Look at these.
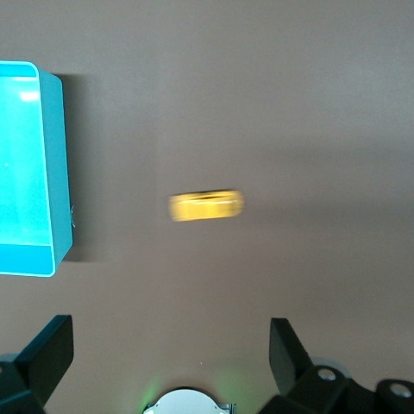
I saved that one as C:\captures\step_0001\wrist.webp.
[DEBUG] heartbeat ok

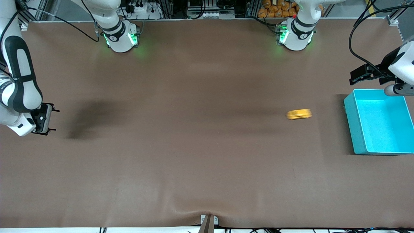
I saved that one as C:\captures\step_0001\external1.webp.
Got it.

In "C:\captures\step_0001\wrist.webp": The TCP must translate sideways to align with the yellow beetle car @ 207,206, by 3.5 cm to the right.
